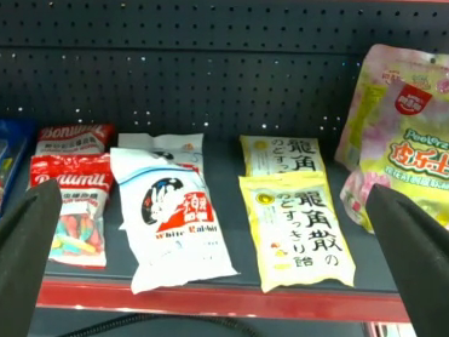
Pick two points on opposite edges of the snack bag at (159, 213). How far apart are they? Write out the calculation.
Actual span ≈ 10.7 cm
Edge pixels: (125, 220), (210, 205)
Span in the image = √((210 - 125)² + (220 - 205)²) = 86 px
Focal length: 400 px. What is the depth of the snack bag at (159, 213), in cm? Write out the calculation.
Depth = focal length · actual span / span in the image = 400 · 10.7 / 86 = 49.8 cm
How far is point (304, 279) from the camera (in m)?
0.458
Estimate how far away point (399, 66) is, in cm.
49.1
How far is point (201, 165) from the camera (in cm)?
57.2
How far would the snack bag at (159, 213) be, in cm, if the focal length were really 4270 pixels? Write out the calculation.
Depth = focal length · actual span / span in the image = 4270 · 10.7 / 86 = 531.3 cm
